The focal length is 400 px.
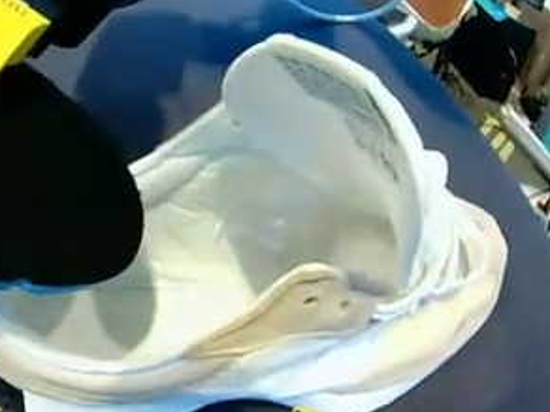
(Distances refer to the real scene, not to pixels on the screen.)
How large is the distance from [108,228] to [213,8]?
0.45 m

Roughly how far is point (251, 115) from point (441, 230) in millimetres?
96

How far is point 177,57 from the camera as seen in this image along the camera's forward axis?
376 mm

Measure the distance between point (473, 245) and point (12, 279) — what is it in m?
0.20

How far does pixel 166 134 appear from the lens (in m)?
0.30

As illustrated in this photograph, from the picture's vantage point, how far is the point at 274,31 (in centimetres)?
44.7

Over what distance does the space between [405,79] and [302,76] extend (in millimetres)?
374

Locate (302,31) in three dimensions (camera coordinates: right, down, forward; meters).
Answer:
(0.046, -0.213, 0.460)

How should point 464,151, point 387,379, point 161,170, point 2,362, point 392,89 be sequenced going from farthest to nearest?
point 392,89, point 464,151, point 387,379, point 161,170, point 2,362

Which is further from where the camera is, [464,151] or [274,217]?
[464,151]

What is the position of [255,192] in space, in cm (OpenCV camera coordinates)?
(-0.9, -0.6, 17.7)

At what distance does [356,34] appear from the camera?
484mm

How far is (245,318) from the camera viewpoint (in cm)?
10.5

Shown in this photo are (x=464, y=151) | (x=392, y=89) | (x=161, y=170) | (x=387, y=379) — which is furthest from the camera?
(x=392, y=89)

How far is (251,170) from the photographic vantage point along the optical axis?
0.17 m

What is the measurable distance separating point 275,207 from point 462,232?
0.308ft

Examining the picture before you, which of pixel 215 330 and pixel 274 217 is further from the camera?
pixel 274 217

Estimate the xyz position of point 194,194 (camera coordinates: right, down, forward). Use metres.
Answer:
(-0.033, -0.005, 0.166)

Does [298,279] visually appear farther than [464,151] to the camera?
No

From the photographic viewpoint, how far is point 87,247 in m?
0.09

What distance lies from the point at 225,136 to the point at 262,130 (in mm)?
20

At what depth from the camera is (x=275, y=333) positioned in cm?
11.2

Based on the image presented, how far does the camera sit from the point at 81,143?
10.9cm
